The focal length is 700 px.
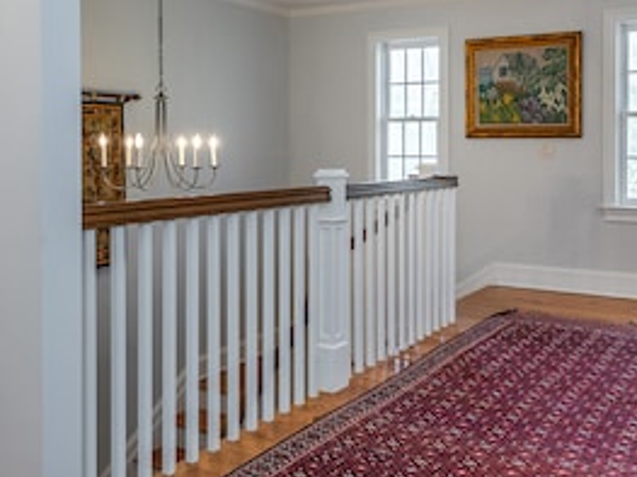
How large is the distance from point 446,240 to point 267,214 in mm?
1720

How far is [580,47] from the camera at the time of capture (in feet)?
16.6

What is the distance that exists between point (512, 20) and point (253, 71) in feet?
7.61

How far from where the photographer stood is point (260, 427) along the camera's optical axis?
2.97m

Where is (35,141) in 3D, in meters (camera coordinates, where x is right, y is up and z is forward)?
(-0.71, 0.26, 1.90)

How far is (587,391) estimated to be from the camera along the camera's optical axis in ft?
10.3

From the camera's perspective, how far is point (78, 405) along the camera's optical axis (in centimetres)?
210

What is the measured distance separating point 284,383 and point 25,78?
1688mm

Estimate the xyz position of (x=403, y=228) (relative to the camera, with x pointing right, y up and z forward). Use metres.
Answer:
(0.49, 0.06, 3.91)

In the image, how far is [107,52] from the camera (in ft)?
16.6

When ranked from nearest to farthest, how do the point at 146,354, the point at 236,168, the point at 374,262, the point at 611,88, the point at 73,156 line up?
the point at 73,156, the point at 146,354, the point at 374,262, the point at 611,88, the point at 236,168

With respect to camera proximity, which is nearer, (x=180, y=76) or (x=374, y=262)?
(x=374, y=262)

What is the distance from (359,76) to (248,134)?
1.12m

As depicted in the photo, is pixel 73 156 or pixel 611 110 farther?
pixel 611 110

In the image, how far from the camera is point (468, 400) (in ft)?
10.1

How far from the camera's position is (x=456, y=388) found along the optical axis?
3230mm

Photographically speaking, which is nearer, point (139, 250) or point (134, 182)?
point (139, 250)

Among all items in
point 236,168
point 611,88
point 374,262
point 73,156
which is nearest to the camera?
point 73,156

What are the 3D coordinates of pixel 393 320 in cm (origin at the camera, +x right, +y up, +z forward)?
(43, -43, 385)

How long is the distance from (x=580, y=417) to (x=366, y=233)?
4.43ft

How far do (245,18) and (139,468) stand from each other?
179 inches

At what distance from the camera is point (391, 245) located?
149 inches

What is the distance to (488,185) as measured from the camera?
5650 millimetres
